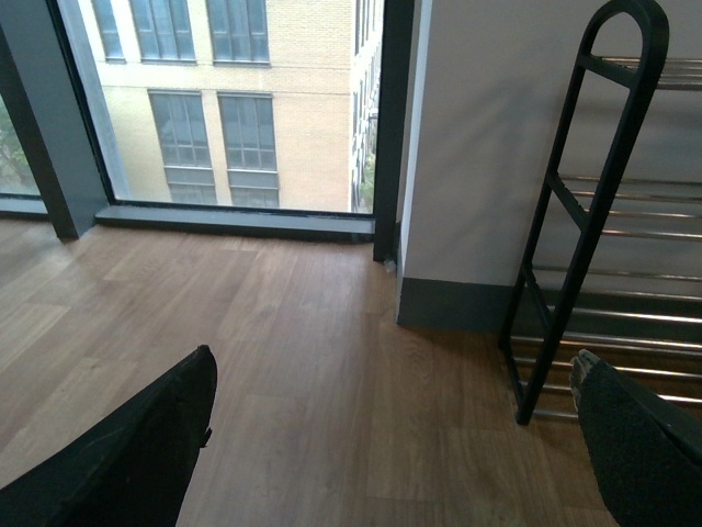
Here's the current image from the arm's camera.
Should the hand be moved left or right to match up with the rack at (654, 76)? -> right
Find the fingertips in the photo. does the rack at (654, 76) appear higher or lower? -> higher
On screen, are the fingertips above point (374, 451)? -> yes
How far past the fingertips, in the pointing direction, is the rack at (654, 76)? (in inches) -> 13.7
